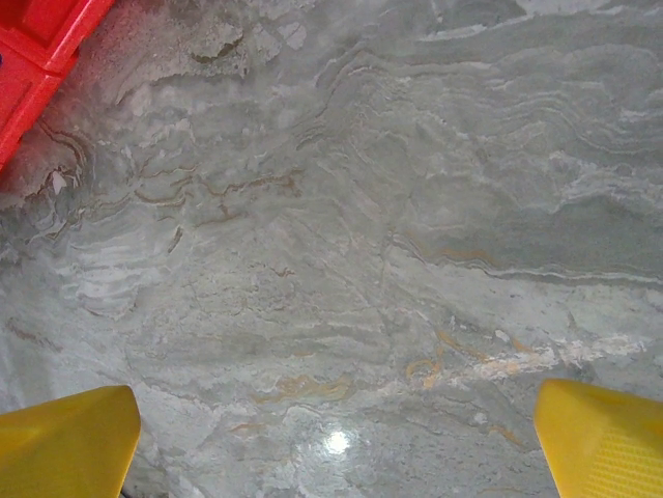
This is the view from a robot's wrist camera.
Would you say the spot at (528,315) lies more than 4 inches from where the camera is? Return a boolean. True
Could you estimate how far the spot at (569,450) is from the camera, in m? About 0.082 metres
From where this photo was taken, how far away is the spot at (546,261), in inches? About 6.0 inches
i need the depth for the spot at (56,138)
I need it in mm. About 321 millimetres
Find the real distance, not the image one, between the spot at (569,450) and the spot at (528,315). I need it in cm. About 8.5 centimetres
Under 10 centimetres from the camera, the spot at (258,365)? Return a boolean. False
